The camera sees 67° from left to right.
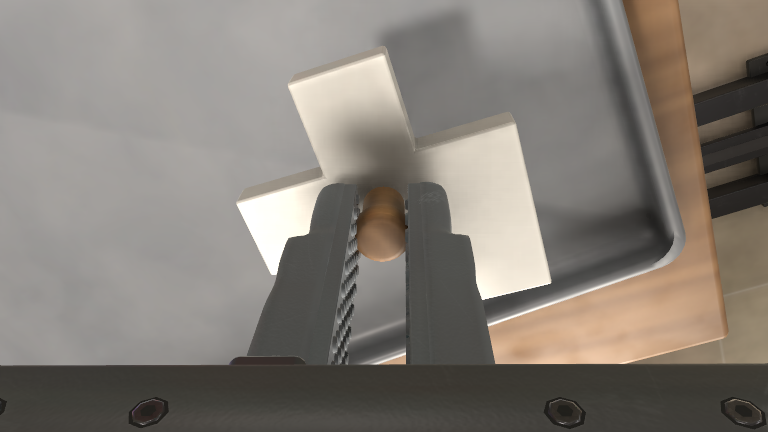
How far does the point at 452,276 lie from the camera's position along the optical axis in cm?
11.7

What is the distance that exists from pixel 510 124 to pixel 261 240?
0.080 meters

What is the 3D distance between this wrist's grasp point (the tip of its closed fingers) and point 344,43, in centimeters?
7.1

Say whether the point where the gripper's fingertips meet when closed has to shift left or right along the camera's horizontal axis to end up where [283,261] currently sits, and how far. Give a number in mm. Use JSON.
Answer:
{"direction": "left", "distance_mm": 21}

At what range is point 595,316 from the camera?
259 mm

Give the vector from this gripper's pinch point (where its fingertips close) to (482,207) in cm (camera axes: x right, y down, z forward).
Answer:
(2.9, -0.2, 0.3)

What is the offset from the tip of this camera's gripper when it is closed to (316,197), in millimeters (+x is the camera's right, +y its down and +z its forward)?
(-19, -5, 3)

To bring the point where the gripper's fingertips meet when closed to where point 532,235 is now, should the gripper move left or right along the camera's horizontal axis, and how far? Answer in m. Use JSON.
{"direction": "right", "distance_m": 0.044}

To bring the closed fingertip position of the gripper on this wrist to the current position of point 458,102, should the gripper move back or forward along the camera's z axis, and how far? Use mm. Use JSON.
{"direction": "forward", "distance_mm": 45}

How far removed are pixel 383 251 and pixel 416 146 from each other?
0.032m

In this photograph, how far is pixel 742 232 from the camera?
3.665 ft

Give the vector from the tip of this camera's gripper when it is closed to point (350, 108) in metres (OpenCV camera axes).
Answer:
(-0.009, -0.028, -0.010)

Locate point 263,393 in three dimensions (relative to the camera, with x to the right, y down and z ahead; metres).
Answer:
(-0.015, 0.022, 0.073)

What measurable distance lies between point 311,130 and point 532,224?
69 mm

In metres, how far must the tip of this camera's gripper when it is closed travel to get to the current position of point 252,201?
0.039

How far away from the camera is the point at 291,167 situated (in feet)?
0.733

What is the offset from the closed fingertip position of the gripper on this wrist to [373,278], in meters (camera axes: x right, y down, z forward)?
(-0.004, 0.027, 0.083)

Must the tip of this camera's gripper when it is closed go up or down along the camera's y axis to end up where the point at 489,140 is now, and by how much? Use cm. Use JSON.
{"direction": "up", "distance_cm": 2.0}

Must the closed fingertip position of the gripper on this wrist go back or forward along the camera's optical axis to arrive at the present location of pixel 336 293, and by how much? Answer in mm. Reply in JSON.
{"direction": "back", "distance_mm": 50}

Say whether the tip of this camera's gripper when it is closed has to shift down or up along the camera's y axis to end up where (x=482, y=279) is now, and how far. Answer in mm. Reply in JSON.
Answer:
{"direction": "down", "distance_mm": 20}
